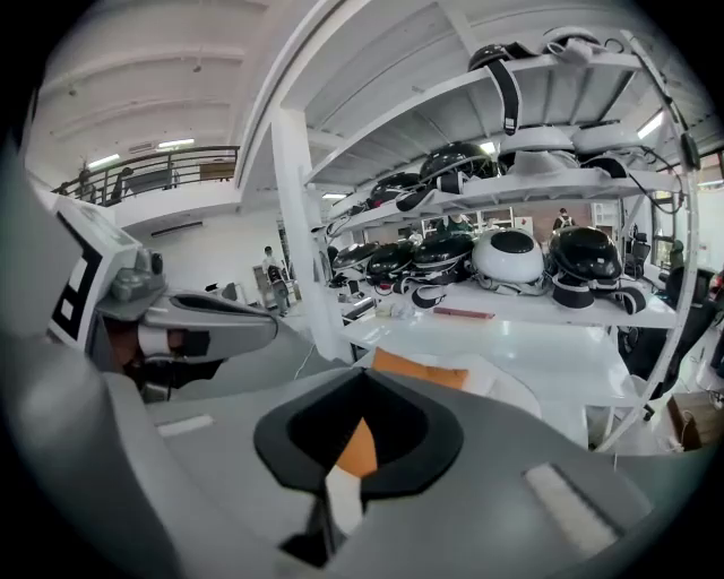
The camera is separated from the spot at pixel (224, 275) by 3339 millimetres.
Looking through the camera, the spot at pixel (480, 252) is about 626 millimetres away.
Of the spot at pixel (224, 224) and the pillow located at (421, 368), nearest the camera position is the pillow located at (421, 368).
